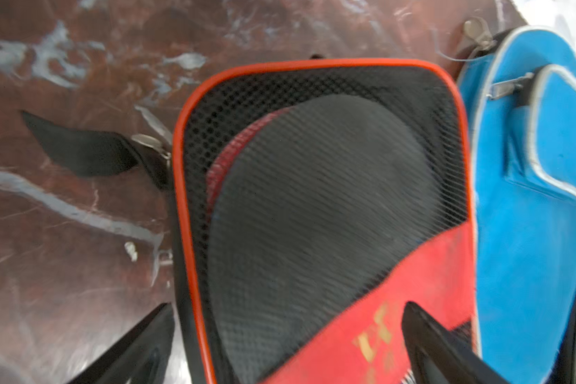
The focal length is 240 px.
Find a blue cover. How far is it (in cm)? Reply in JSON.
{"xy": [541, 137], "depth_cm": 16.7}
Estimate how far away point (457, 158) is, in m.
0.144
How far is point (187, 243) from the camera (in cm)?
8.5
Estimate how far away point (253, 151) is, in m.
0.098
